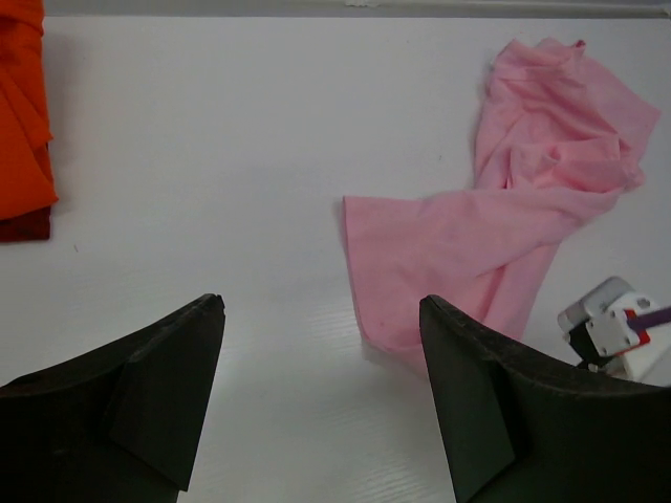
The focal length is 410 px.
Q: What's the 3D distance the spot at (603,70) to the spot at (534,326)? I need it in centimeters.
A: 38.1 cm
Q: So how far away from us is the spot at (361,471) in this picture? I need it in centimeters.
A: 34.3 cm
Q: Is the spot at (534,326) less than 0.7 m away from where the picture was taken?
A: yes
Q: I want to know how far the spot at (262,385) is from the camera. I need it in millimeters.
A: 346 mm
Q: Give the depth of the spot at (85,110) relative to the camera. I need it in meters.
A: 0.379 m
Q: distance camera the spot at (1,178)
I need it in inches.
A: 12.2 in
